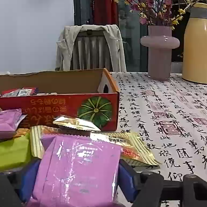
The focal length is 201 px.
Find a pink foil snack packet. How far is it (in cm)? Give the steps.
Pixel: (77, 173)
Opposite edges: (36, 176), (117, 178)
Span in the image = sqrt((117 - 36)**2 + (178 - 176)**2) = 81 px
Real span ~ 4.7 cm
Distance = focal length * real span / span in the image = 201 * 4.7 / 81 = 11.7 cm
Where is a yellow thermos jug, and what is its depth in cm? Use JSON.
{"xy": [200, 45], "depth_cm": 59.7}
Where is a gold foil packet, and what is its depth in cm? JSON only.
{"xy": [133, 148], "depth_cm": 27.9}
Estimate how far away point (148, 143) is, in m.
0.305
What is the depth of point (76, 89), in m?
0.542
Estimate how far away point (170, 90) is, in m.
0.565
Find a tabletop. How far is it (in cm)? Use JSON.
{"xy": [197, 137], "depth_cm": 30.1}
